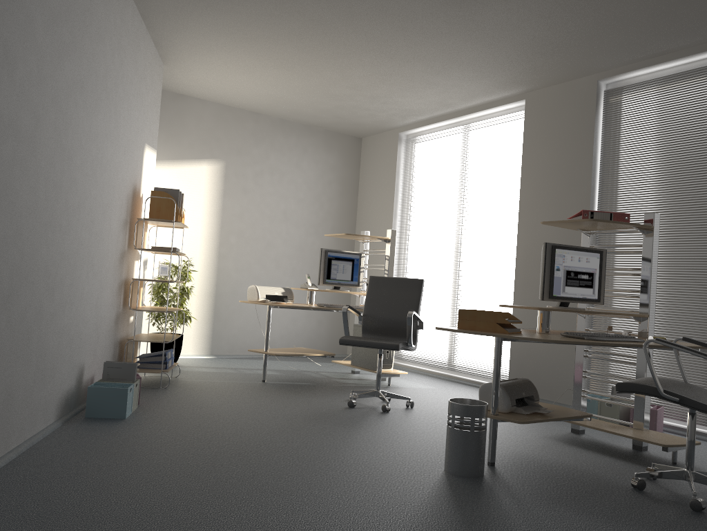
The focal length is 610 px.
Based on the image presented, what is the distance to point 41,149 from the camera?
3054 millimetres

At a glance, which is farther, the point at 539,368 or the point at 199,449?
the point at 539,368

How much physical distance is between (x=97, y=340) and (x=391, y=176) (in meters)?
4.47

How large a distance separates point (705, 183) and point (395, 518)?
3.73m

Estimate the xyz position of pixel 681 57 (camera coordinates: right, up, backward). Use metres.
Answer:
(2.60, 1.65, -4.86)

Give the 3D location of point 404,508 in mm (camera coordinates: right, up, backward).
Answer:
(221, -1042, -2628)

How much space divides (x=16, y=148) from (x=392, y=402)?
11.3ft

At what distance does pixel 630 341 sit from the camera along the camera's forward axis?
11.5ft

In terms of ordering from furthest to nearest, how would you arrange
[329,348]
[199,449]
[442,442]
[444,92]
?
[329,348] → [444,92] → [442,442] → [199,449]

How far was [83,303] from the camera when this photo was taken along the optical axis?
3.96 m

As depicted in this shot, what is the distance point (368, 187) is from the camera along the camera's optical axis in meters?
8.21

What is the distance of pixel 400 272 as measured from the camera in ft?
25.4

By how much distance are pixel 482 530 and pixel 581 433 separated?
2.26 m

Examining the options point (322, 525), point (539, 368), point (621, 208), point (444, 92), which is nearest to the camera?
point (322, 525)

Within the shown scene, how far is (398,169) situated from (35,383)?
17.7 ft

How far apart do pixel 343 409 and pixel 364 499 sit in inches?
77.5

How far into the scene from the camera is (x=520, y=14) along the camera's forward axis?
4.44 m

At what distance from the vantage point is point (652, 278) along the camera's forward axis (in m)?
4.04

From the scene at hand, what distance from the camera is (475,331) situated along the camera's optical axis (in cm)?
346

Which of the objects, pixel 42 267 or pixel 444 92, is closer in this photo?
pixel 42 267

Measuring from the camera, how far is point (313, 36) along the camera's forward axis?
5.09 meters

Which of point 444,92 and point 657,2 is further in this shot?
point 444,92

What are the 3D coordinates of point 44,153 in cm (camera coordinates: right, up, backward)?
(-157, 57, -310)
